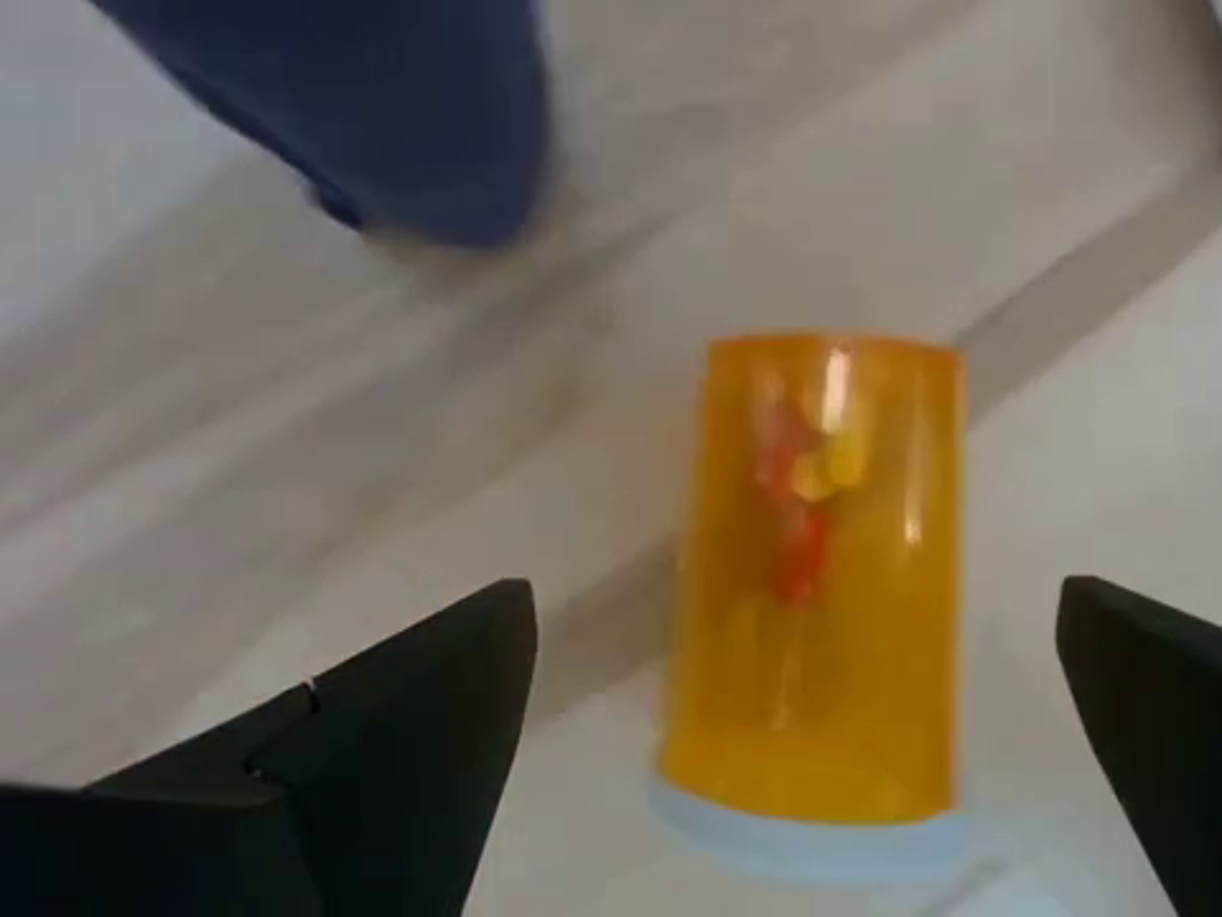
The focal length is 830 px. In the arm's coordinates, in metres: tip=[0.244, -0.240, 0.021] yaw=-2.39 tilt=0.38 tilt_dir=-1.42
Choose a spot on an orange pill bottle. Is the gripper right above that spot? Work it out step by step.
Orange pill bottle: at (813, 576)
Spot straight below the gripper: (772, 584)
Gap right in the picture ≈ 0.006 m
Gap up in the picture ≈ 0.001 m
Picture right, in the arm's axes = (cos(yaw), sin(yaw)) = (cos(-2.39), sin(-2.39)) = (-0.731, -0.683)
Picture up, in the arm's axes = (-sin(yaw), cos(yaw)) = (0.683, -0.731)
Move = gap right × picture right + gap up × picture up = 0.006 × (-0.731, -0.683) + 0.001 × (0.683, -0.731) = (-0.004, -0.005) m
New position = tip + move = (0.244, -0.240) + (-0.004, -0.005) = (0.240, -0.245) m
Length of the move = √((-0.004)² + (-0.005)²) = 0.006 m
Lined up (within 0.02 m)? 0.006 < 0.02, so yes
